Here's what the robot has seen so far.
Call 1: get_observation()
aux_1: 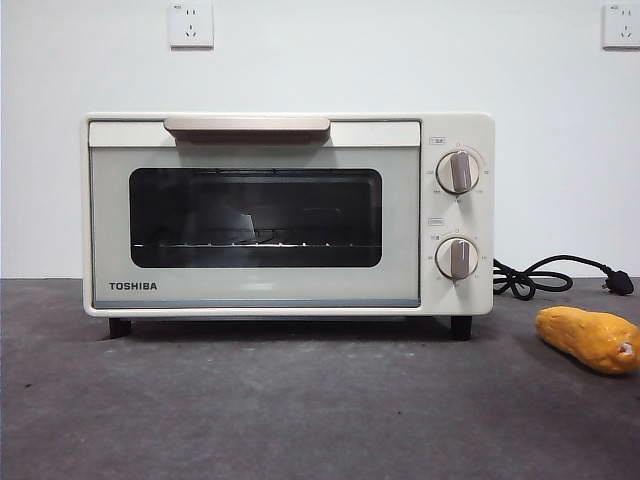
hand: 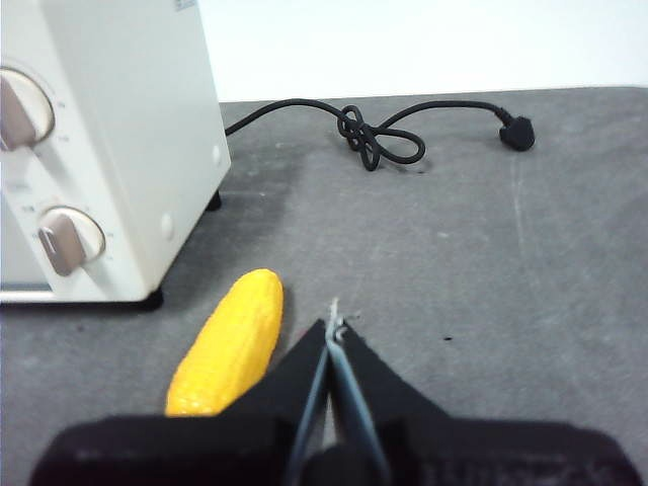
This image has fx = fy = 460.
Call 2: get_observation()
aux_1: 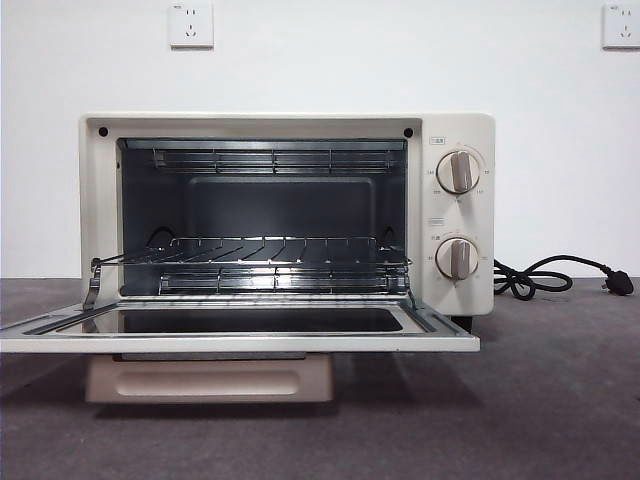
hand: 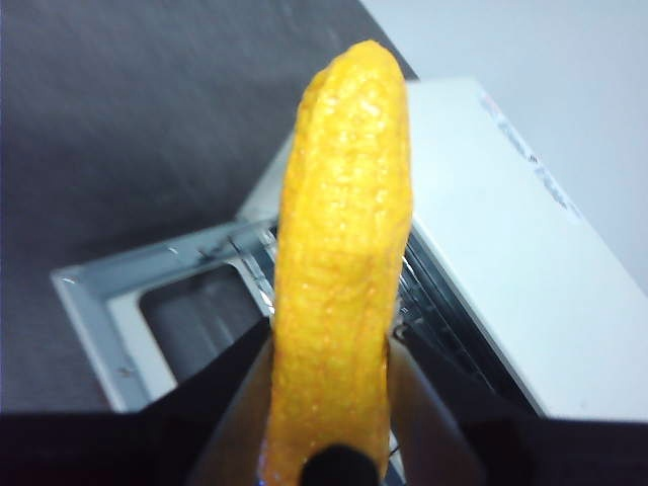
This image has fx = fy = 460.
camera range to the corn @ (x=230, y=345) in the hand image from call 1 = 9.5 inches
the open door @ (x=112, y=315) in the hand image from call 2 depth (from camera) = 12.5 inches
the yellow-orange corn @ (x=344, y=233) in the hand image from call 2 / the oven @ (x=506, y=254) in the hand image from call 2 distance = 9.6 inches
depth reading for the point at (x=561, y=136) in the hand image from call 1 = 21.2 inches
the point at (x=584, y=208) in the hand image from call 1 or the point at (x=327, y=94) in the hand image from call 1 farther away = the point at (x=327, y=94) in the hand image from call 1
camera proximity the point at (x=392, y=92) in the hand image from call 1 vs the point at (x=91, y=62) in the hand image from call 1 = the point at (x=91, y=62) in the hand image from call 1
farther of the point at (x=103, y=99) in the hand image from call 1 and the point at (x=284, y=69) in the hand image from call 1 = the point at (x=284, y=69) in the hand image from call 1
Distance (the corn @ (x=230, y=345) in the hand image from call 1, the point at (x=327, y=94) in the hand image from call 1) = 22.3 inches
